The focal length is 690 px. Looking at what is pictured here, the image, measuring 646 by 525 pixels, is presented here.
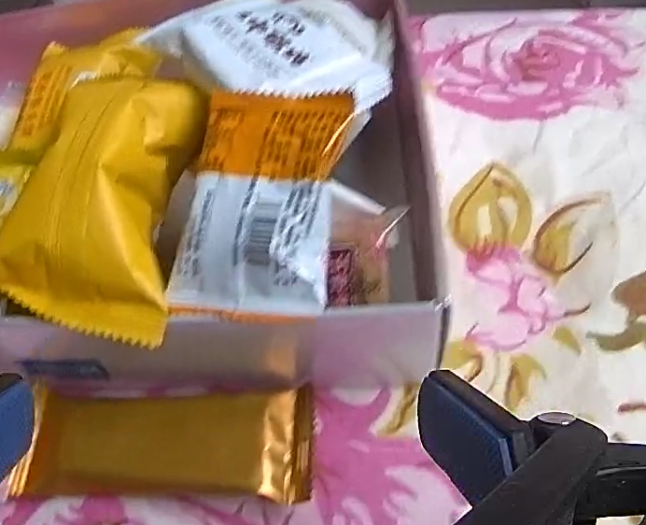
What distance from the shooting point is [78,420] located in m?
0.217

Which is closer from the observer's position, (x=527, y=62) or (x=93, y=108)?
(x=93, y=108)

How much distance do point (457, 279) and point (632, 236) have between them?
7.4 cm

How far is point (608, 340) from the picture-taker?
23.2 cm

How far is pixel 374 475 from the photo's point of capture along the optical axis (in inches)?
8.35

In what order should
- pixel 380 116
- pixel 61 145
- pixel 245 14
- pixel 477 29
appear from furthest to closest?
pixel 477 29, pixel 380 116, pixel 245 14, pixel 61 145

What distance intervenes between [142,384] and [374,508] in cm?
8.7

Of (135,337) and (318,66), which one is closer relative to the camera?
(135,337)

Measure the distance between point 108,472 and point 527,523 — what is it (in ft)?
0.544

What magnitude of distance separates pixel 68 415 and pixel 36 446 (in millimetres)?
16

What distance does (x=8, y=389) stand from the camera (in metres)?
0.111

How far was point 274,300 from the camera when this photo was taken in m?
0.197

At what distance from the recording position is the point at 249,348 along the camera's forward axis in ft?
0.683

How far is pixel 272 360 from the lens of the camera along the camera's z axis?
0.213 metres

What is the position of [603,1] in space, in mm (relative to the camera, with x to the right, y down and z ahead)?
(405, -355, 875)

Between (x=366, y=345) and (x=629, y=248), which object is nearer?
(x=366, y=345)

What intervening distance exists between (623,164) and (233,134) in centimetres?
17.3

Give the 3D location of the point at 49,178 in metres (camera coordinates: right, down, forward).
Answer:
(-0.087, -0.026, 0.210)

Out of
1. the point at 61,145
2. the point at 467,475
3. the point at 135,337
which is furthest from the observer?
the point at 61,145

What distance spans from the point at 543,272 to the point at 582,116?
0.304 feet

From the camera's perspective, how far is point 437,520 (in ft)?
0.659

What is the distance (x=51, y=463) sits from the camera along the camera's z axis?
21.0 centimetres

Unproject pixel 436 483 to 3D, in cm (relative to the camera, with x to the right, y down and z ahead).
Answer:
(3.7, 6.9, 20.9)
